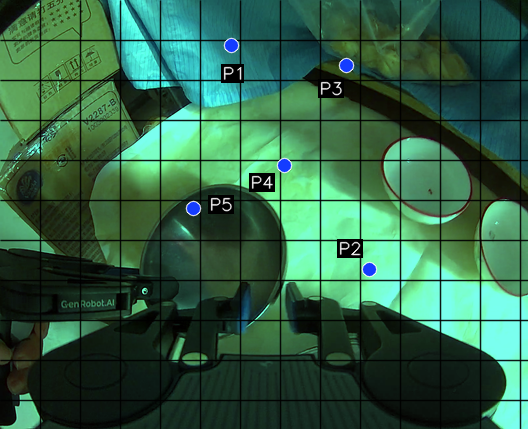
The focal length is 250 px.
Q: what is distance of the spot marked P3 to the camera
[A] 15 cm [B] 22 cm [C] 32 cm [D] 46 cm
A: B
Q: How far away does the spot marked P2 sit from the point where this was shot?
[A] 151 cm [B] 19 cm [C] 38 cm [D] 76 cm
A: B
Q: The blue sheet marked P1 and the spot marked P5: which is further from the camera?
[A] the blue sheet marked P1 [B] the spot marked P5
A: A
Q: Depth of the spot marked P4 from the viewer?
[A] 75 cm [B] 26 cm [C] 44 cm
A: B
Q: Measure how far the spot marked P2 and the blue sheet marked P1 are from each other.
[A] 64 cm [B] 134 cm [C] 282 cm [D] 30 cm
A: D
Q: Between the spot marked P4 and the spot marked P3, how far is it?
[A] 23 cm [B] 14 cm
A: B
